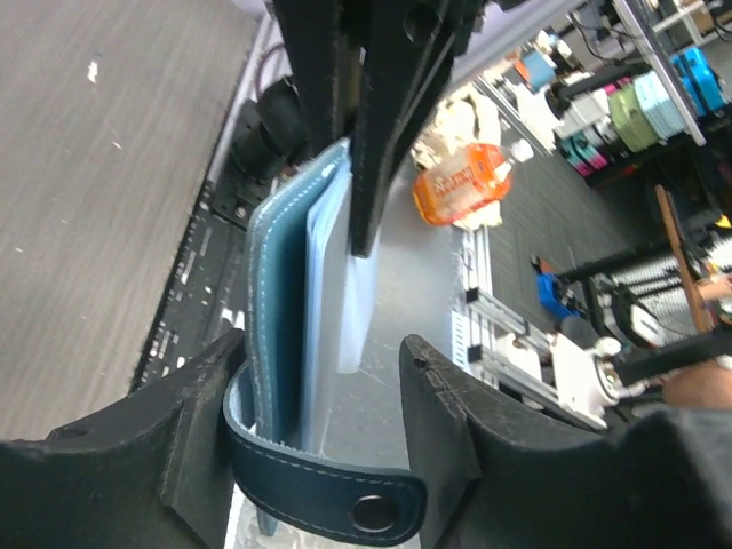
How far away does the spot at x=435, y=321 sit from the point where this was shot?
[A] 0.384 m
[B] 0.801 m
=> [B] 0.801 m
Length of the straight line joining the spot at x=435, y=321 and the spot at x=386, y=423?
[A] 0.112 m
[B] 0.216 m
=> [B] 0.216 m
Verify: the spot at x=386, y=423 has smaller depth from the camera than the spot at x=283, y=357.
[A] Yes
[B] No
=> [B] No
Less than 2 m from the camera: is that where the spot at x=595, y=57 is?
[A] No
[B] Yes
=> [B] Yes
